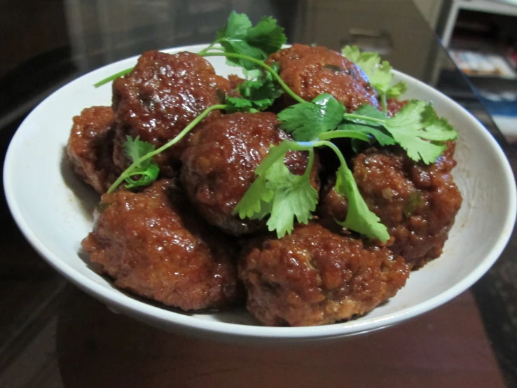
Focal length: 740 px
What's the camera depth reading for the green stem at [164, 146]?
About 28.8 centimeters.

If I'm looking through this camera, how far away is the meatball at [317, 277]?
About 26.2 centimeters.

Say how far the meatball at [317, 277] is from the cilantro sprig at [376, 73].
About 14.7 centimeters.

